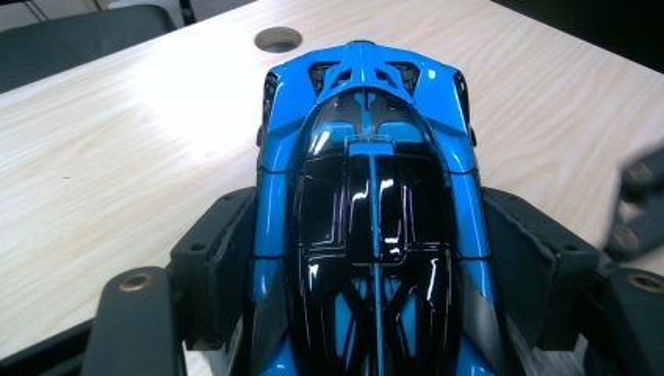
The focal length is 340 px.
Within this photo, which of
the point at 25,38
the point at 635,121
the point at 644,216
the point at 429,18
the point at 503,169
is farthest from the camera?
the point at 25,38

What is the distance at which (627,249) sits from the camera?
0.105 m

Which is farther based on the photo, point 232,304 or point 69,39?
point 69,39

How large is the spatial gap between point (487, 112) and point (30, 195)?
35.5 cm

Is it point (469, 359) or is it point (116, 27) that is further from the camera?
point (116, 27)

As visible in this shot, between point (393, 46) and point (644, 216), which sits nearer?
point (644, 216)

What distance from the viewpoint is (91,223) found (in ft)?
0.720

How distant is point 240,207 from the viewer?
8.0cm

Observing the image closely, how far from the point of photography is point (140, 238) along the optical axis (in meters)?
0.214

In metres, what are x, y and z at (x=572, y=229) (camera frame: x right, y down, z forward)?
(0.163, 0.028, 0.229)

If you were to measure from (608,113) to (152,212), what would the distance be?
383mm

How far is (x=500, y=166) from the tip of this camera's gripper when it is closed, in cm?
18.9

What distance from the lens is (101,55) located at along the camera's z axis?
28.09 inches

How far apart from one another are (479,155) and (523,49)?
17.4 cm

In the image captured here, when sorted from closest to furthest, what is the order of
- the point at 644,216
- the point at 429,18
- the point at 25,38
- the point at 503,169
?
1. the point at 644,216
2. the point at 503,169
3. the point at 429,18
4. the point at 25,38

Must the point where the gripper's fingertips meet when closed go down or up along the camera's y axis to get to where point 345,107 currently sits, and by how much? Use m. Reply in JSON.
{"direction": "up", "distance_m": 0.030}

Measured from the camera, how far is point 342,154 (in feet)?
0.279

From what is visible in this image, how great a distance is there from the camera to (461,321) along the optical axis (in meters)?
0.070

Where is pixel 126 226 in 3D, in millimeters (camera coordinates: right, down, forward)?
(-134, 25, 219)

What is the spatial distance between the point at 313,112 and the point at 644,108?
1.183 ft

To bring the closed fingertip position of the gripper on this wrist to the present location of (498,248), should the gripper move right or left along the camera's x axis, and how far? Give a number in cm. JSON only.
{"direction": "right", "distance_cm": 3.0}

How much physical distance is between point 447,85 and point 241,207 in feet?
0.224

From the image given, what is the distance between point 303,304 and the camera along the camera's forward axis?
0.069 m

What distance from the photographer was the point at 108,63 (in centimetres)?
31.9

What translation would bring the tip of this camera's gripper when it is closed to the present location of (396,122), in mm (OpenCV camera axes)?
(8, -25, -21)

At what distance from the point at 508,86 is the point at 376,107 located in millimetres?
278

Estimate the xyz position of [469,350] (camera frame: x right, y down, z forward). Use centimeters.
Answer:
(2.8, 3.3, 6.8)
